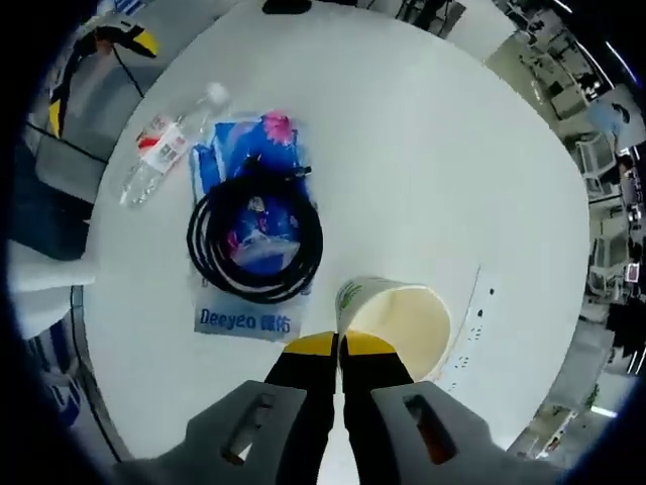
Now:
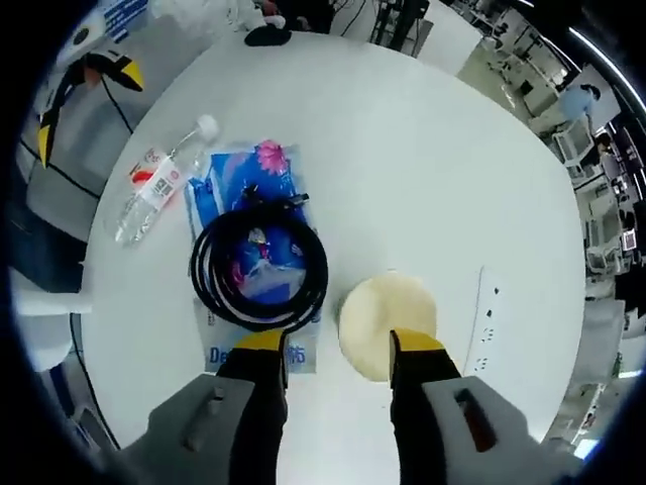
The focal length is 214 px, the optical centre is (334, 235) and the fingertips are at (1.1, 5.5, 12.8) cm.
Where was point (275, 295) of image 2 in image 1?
[267, 265]
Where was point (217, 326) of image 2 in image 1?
[209, 289]
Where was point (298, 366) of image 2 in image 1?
[282, 335]
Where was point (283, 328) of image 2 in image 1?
[272, 298]
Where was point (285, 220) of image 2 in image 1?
[285, 191]
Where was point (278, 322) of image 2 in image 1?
[267, 292]
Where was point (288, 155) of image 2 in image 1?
[295, 126]
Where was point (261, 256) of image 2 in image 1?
[258, 225]
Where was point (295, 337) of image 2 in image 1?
[283, 308]
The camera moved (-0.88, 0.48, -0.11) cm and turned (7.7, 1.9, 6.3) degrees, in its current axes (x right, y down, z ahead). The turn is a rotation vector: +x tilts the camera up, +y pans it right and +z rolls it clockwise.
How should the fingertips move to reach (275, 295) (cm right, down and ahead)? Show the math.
Match in image 1: (267, 265)
Lens distortion: small
Without the rotation = (267, 265) rotated by (-7.7, -1.9, -6.3) degrees = (262, 304)
Shift in x = 262 − 275 = -13 px
Pixels from centre = 262 − 334 = -72 px
Depth = (focal length × move right − pixels from centre × move ahead) / shift = (214 × (-0.88) − (-72) × (-0.11)) / (-13) = (-188.32 − 7.92) / (-13) = -196.24 / (-13) = 15.1 cm
Right of the camera ≈ -4.5 cm
Down from the camera ≈ 4.5 cm
From the fingertips = (right, down, depth) − fingertips = (-4.5, 4.5, 15.1) − (1.1, 5.5, 12.8) = (-5.6, -1.0, 2.3) cm
Between the fingers? no
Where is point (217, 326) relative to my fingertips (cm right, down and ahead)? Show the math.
Match in image 1: (209, 289)
Lens distortion: too large to triangulate
Estimated depth ≈ 16.1 cm
Right of the camera ≈ -10.7 cm
Down from the camera ≈ 8.4 cm
From the fingertips = (right, down, depth) − fingertips = (-10.7, 8.4, 16.1) − (1.1, 5.5, 12.8) = (-11.8, 2.9, 3.3) cm
Between the fingers? no
